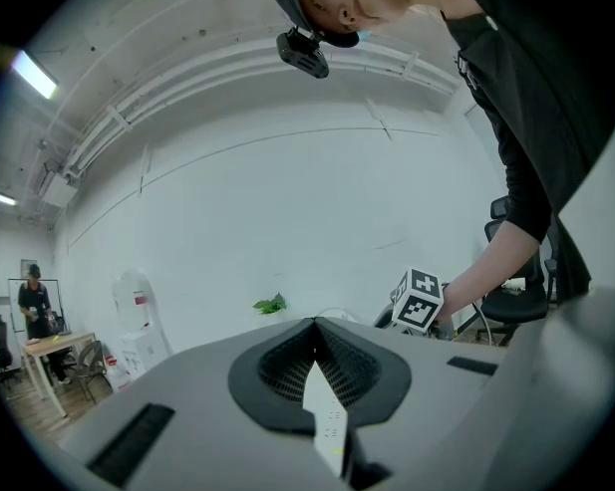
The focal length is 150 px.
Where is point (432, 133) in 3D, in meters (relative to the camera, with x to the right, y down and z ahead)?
(1.318, -1.195, 1.103)

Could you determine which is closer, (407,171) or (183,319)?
(183,319)

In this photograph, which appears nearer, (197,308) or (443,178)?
(197,308)

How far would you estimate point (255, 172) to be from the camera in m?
1.008

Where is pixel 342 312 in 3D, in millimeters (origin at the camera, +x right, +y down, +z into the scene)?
(236, 453, 954)

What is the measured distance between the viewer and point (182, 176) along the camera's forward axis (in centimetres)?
99.2

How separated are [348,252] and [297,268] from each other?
0.355 meters

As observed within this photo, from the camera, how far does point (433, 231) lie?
1.020 m

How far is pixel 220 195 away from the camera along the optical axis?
991mm

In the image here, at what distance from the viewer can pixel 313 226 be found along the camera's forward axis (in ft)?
3.261

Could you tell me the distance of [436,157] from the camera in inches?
42.45

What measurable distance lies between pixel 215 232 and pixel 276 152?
0.737m

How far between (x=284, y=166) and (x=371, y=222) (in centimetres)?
73.9

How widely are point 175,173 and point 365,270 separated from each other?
173.0cm

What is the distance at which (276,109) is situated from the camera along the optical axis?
105.2 cm

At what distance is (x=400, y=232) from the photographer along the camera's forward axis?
100.9 centimetres

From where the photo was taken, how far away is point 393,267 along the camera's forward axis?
3.244 ft

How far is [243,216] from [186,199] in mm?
536

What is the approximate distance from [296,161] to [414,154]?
1.057 m

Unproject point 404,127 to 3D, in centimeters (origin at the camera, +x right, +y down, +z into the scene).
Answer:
(93.0, -114.3, 108.8)
